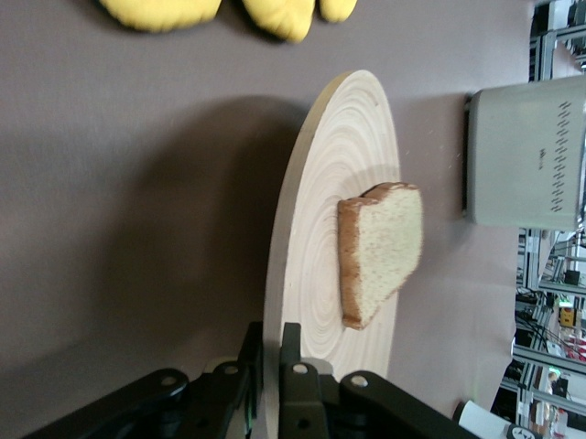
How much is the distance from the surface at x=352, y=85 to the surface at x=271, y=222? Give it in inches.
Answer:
About 4.4 in, straight-line.
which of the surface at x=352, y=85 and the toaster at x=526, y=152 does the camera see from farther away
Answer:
The farther one is the toaster at x=526, y=152.
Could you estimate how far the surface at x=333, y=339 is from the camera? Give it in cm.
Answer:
Approximately 27.4 cm.
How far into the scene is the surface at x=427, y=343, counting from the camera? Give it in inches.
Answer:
Depth: 22.2 in.
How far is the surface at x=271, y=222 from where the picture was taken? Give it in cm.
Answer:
27.0 cm, roughly.
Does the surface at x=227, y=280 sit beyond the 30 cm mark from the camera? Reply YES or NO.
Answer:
NO
